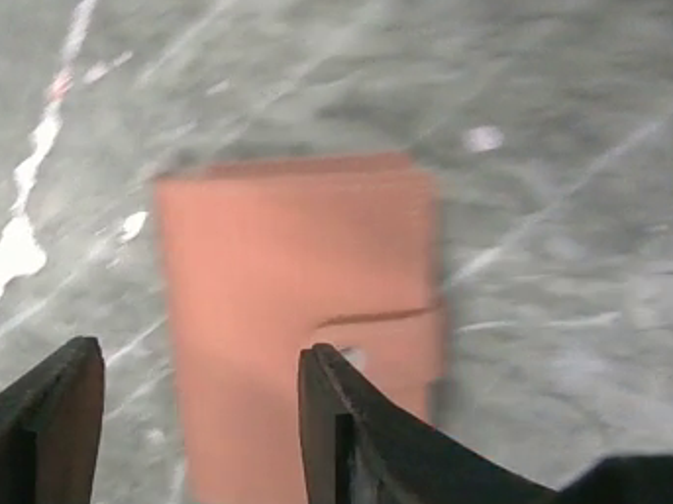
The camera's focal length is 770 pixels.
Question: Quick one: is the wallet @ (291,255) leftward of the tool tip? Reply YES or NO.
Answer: NO.

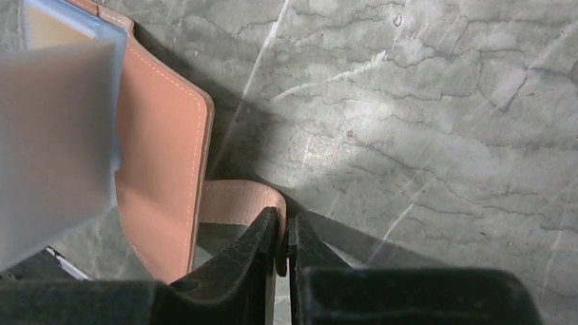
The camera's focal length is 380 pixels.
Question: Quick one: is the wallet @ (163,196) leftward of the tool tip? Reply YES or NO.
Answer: YES.

